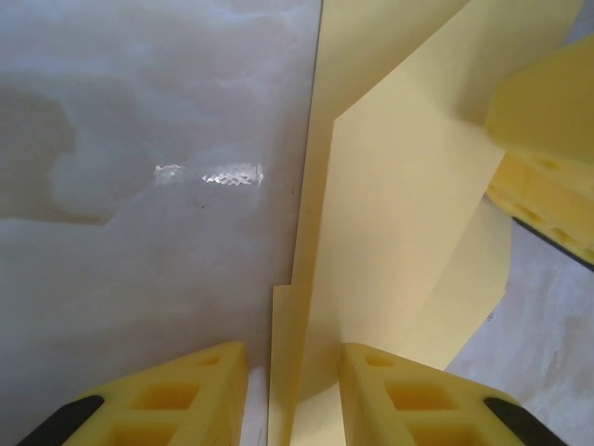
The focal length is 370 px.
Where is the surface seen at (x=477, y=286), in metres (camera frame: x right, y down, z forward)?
(0.071, 0.023, 0.139)

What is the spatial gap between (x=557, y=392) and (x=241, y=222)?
20.0cm

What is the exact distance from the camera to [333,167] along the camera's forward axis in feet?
0.28

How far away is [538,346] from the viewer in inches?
6.72

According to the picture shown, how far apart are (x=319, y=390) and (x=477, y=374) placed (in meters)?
0.09

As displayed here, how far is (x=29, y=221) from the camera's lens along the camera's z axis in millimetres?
68

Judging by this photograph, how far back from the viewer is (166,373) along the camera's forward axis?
0.07 meters

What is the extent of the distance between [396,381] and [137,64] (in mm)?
81

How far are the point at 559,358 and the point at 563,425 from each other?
1.78 inches

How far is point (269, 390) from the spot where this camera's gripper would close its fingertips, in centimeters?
1.5

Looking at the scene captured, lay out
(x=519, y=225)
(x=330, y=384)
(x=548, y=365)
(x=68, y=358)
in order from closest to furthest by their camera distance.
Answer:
(x=68, y=358) → (x=330, y=384) → (x=519, y=225) → (x=548, y=365)

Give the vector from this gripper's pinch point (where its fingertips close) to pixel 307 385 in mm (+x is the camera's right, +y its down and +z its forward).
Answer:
(4, 8, 4)

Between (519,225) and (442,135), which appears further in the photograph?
(519,225)

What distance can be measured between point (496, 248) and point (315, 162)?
9.2cm

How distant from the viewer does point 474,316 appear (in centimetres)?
14.1

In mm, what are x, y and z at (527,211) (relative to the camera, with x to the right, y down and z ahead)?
(72, -4, 110)

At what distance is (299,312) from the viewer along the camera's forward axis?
97 mm

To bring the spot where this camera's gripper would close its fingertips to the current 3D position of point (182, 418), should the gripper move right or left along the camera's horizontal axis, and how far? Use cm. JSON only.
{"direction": "left", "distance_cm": 1.8}

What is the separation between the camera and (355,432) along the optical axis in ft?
0.24

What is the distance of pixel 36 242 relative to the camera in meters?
0.07

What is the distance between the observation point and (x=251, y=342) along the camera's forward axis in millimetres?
95

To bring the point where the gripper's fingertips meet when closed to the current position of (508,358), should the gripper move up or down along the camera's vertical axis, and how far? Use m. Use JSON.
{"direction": "down", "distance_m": 0.024}

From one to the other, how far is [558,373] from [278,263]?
17.9 cm

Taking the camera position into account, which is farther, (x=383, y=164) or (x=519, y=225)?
(x=519, y=225)

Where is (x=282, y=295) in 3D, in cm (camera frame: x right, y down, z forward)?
(-0.2, 1.8, 9.7)

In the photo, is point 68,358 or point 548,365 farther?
point 548,365

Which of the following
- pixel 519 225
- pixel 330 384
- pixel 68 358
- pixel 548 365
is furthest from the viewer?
pixel 548 365
